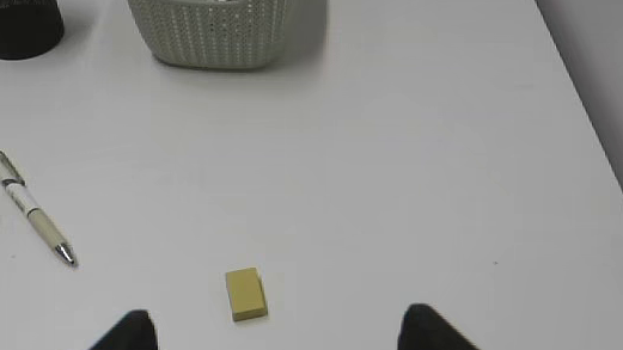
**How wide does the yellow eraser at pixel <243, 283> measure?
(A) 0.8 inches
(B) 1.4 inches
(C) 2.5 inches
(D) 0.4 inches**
A

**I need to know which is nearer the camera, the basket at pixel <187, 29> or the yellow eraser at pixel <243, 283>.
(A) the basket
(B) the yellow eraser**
B

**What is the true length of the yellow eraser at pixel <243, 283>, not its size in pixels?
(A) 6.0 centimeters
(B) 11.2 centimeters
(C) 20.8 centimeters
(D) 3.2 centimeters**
D

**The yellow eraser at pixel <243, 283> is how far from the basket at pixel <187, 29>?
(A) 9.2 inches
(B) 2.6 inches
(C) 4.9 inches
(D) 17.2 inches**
A

